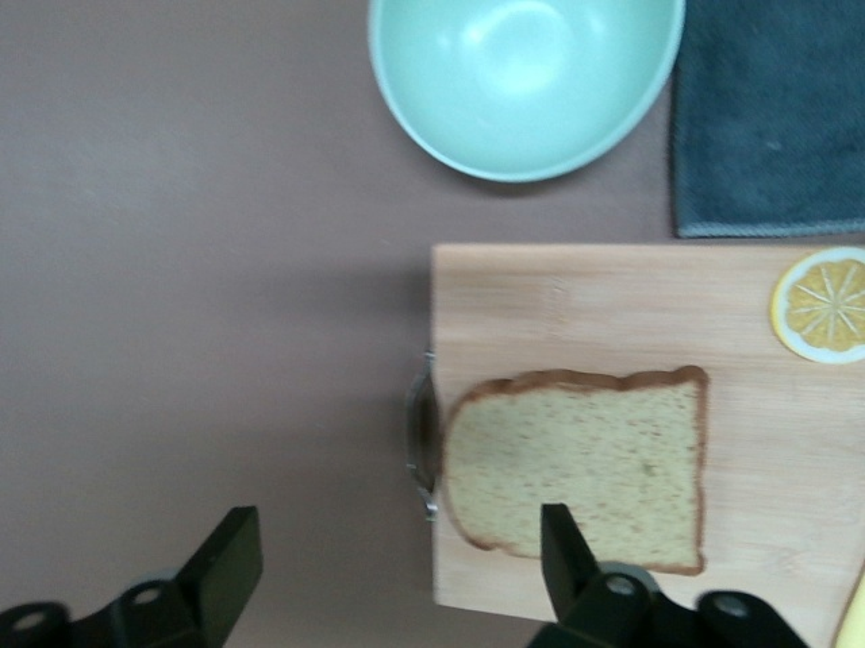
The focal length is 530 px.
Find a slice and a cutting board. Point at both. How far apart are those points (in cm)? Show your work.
Slice: pixel (608, 446), depth ≈ 28.2 cm
Cutting board: pixel (604, 309), depth ≈ 28.4 cm
Difference in the image plane ≈ 7.4 cm
Depth difference = 28.4 - 28.2 = 0.2 cm
Total distance = √(difference in the image plane² + depth difference²) = √(7.4² + 0.2²) = 7.4 cm
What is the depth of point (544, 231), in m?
0.292
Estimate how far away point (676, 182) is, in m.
0.267
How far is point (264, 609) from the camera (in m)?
0.390
